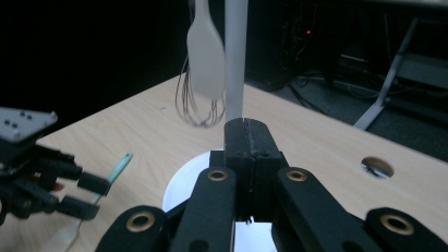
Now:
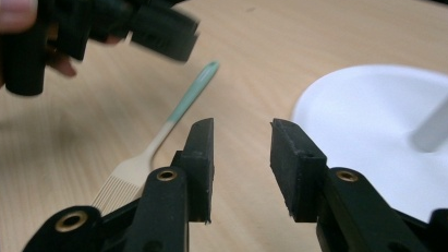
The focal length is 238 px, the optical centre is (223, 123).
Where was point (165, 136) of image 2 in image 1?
hidden
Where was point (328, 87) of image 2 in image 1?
[192, 166]
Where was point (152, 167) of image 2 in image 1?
[78, 230]
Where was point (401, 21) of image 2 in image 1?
[255, 111]
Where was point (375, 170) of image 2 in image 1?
hidden
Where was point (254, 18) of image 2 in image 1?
[163, 114]
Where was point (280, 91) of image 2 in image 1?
[167, 170]
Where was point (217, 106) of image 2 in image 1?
[126, 184]
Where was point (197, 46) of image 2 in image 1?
[121, 140]
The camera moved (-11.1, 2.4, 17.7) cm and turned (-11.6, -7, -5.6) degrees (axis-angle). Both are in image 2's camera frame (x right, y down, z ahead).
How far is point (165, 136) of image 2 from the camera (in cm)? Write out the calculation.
In image 1: hidden, so can't triangulate
Depth by eye ≈ 22.3 cm
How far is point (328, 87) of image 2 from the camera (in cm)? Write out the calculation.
In image 1: (192, 166)
Lens distortion: small
Corrected for the turn = (192, 166) rotated by (11.6, 7, 5.6) degrees = (220, 115)
Disparity in x = 220 − 328 = -108 px
Pixels from centre = 220 − 223 = -3 px
Depth = (focal length × move right − pixels from centre × move ahead) ÷ disparity = (238 × (-11.1) − (-3) × 17.7) ÷ (-108) = (-2641.8 − (-53.1)) ÷ (-108) = -2588.7 ÷ (-108) = 24.0 cm
